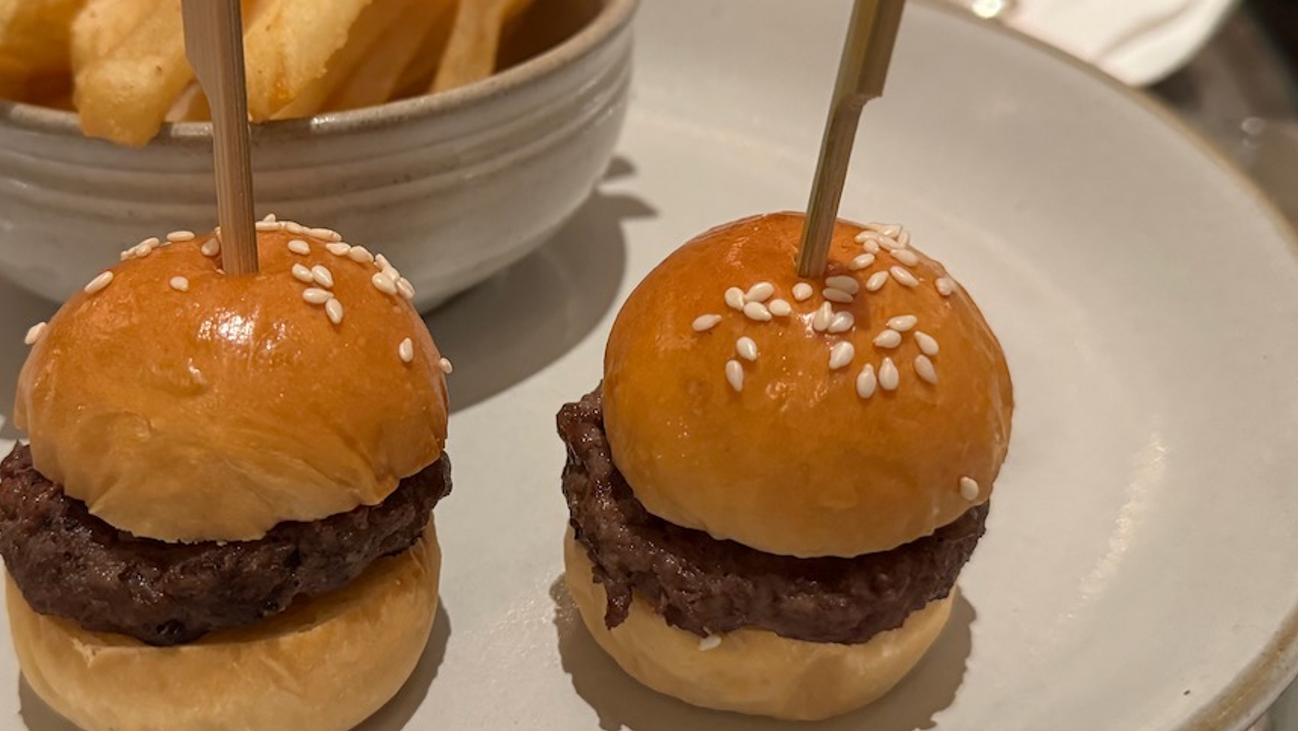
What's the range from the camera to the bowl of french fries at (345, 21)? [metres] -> Somewhere near 0.289 m.
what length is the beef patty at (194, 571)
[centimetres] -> Approximately 5.4 cm.
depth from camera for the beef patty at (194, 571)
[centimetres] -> It's 24.8 cm away.
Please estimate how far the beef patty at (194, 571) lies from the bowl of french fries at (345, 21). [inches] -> Looks like 3.5 in.
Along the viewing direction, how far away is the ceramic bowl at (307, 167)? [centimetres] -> 29.3 cm.
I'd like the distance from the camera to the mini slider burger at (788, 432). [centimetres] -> It's roughly 24.8 cm from the lens.
